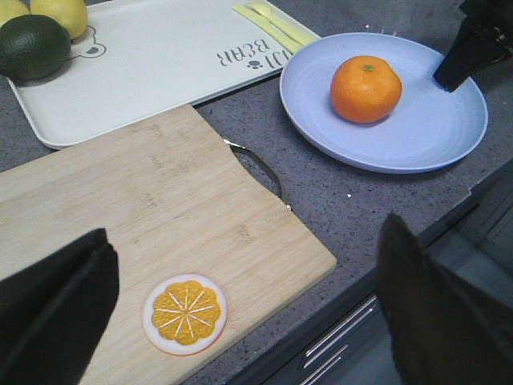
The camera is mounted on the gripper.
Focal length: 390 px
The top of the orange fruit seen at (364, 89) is 62mm above the counter.
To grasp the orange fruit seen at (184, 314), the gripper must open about 57mm.
